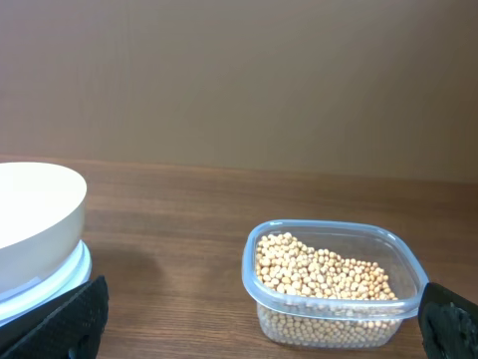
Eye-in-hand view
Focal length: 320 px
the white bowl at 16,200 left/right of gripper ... Left
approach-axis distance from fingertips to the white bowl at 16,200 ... 23.1 cm
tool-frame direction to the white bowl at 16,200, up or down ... Down
